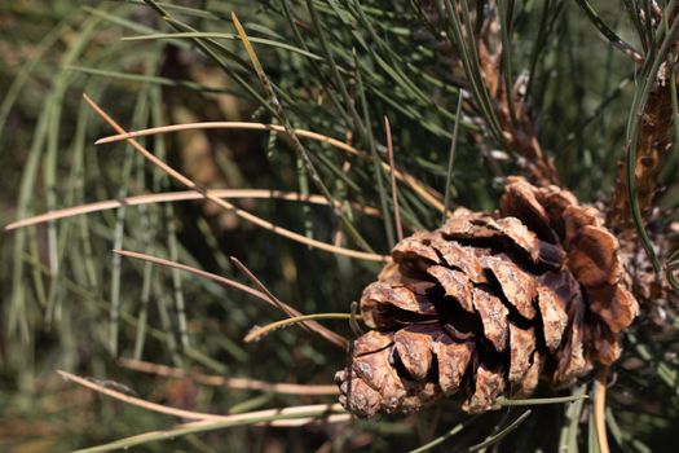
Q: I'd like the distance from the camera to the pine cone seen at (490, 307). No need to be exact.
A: 10 in
